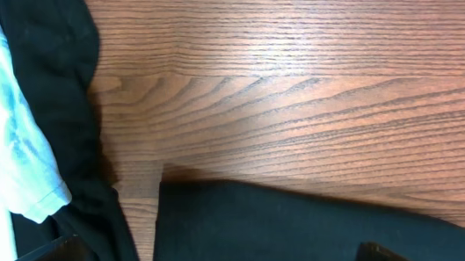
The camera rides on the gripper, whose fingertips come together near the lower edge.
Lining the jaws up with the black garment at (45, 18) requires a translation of 5.7 inches to the left and 2.6 inches up.
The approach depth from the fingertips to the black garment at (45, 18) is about 7.3 inches.
